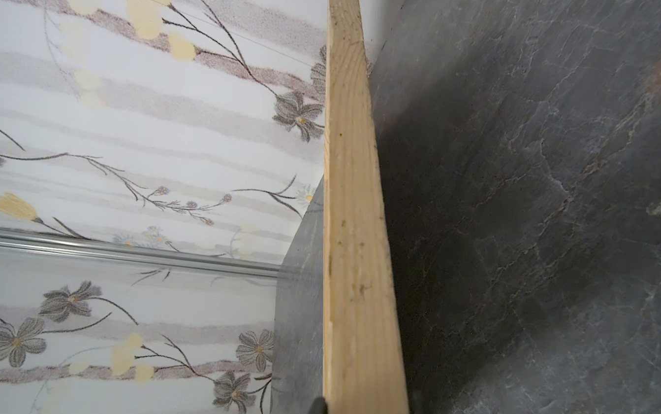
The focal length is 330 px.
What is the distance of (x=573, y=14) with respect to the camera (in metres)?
0.193

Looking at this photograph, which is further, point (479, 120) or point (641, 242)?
point (479, 120)

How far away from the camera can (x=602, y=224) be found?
152 mm

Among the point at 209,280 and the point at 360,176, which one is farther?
the point at 209,280

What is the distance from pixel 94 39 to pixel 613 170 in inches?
25.58

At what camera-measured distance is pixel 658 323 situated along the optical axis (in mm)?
122

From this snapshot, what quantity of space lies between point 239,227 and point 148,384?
0.376 m

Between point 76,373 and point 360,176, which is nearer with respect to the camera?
point 360,176

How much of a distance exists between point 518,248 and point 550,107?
3.31 inches

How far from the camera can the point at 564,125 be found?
0.602ft

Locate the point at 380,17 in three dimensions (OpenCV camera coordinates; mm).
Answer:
(76, -255, 495)

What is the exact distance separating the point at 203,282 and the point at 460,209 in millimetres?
831

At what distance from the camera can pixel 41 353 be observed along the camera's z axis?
0.751 m

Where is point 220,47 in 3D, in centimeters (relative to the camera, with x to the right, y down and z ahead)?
(-16.2, -22.5, 54.5)

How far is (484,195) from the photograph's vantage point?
23.5 cm

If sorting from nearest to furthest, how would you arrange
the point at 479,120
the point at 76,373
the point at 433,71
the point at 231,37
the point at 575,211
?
the point at 575,211
the point at 479,120
the point at 433,71
the point at 231,37
the point at 76,373

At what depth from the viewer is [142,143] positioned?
67.8 centimetres

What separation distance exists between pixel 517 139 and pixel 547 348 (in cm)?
12.5

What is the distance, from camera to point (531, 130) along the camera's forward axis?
0.206m

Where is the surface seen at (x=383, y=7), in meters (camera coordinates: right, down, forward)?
(0.079, -0.264, 0.486)

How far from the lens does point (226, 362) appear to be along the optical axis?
840 mm

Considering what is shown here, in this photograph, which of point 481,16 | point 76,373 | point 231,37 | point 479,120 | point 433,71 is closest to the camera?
point 479,120

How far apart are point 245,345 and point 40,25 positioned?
69.0cm
